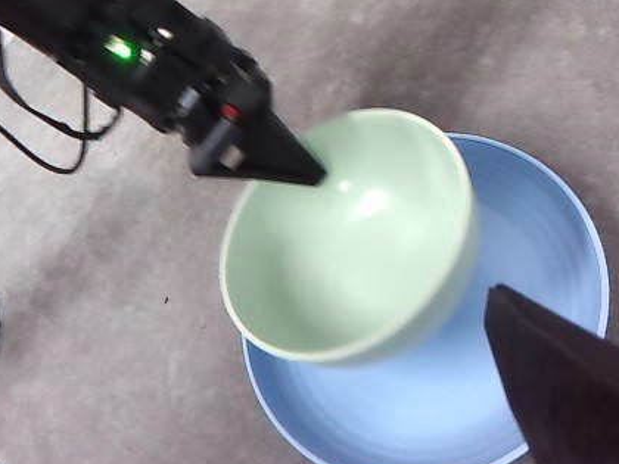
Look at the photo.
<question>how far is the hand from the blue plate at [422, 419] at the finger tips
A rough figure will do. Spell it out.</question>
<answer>twenty-five centimetres</answer>
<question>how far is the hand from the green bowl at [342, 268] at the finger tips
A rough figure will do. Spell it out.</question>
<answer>twenty-six centimetres</answer>
